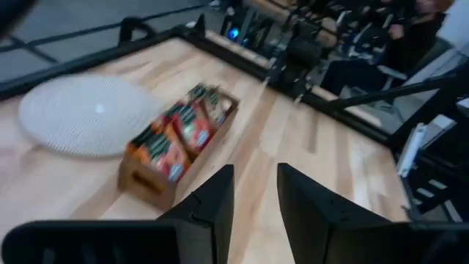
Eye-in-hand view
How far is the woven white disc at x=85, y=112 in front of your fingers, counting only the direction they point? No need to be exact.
I'd say 26 cm.
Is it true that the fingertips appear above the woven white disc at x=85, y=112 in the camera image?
No.
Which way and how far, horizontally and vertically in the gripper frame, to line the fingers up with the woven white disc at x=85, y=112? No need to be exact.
Shift 25 cm left and 4 cm down.
